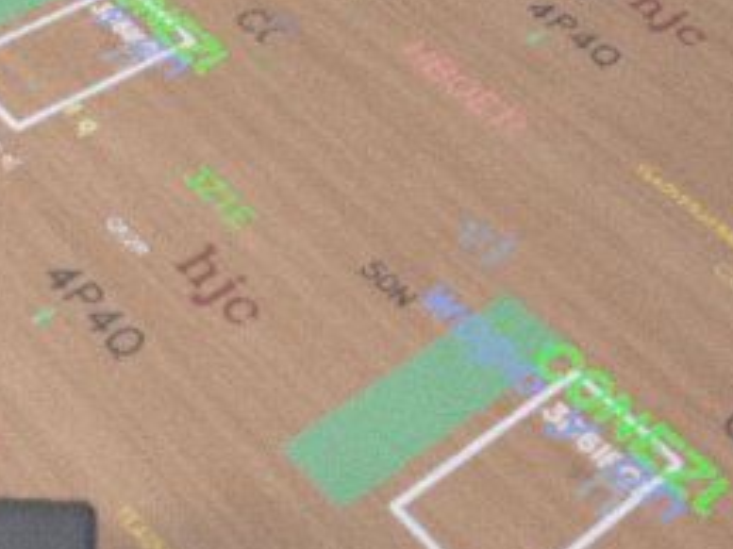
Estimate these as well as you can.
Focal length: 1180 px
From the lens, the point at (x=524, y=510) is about 276mm away.
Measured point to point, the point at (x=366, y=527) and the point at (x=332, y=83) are 147mm apart.
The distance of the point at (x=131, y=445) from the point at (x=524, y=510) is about 92mm.
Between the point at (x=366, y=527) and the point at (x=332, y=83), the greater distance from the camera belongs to the point at (x=332, y=83).
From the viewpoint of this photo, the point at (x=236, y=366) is 287mm away.
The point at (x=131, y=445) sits 267mm from the camera.
